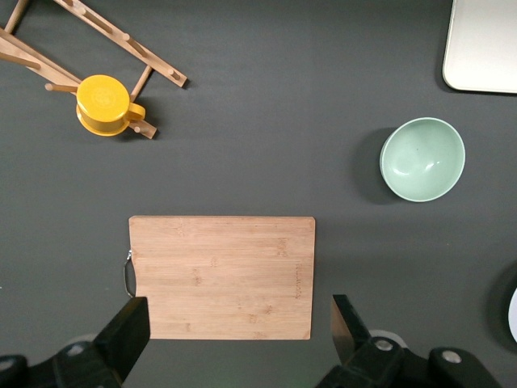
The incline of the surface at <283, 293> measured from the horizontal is 1 degree.
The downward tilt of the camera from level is 81 degrees.
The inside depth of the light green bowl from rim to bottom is 2 inches.
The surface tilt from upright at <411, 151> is 83 degrees.
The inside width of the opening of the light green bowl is 5 inches.
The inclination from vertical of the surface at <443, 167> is 37 degrees.
